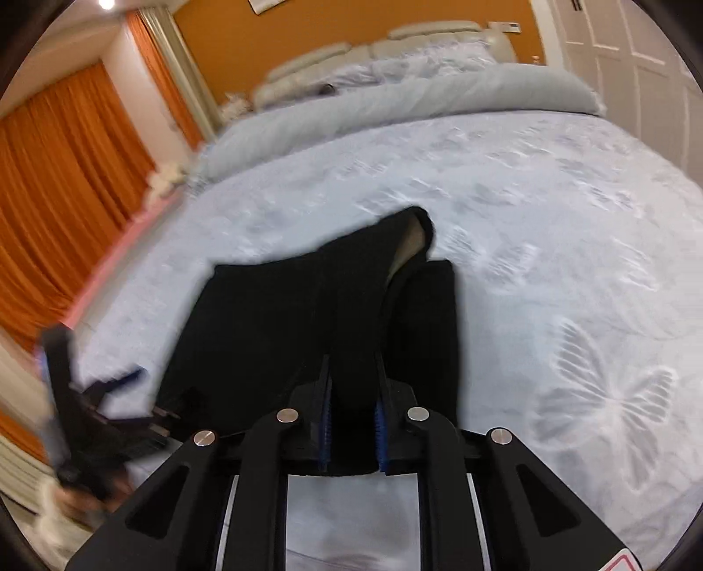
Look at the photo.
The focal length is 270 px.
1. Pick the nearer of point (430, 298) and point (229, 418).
point (229, 418)
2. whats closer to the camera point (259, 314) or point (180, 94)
point (259, 314)
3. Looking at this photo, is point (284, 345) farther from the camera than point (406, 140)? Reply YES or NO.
NO
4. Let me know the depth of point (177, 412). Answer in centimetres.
18.0 cm
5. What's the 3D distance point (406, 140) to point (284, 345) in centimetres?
62.2 cm
